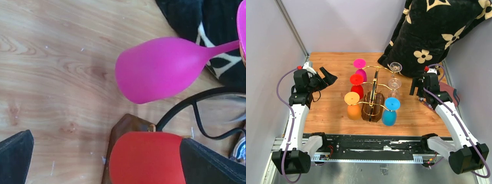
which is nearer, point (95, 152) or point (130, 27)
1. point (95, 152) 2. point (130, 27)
1
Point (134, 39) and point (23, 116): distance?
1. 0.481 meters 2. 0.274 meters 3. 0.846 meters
2
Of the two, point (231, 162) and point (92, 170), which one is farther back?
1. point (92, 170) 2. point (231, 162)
1
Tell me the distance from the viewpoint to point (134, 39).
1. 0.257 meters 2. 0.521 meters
2
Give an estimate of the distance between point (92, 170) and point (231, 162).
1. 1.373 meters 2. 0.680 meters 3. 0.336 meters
3
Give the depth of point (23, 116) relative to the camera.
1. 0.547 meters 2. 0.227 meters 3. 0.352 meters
3
